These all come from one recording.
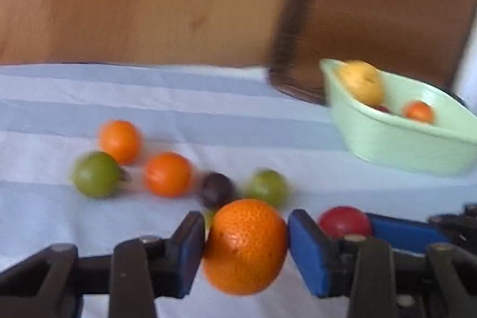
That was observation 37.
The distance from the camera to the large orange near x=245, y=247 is 13.7 centimeters.
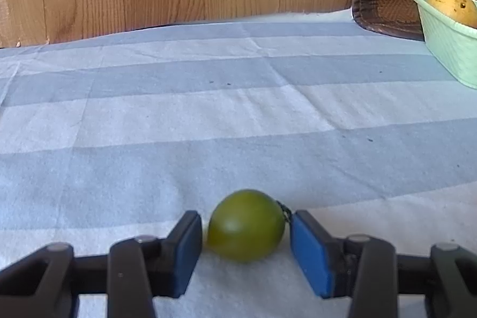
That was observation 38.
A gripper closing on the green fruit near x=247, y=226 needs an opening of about 3.0 centimeters.
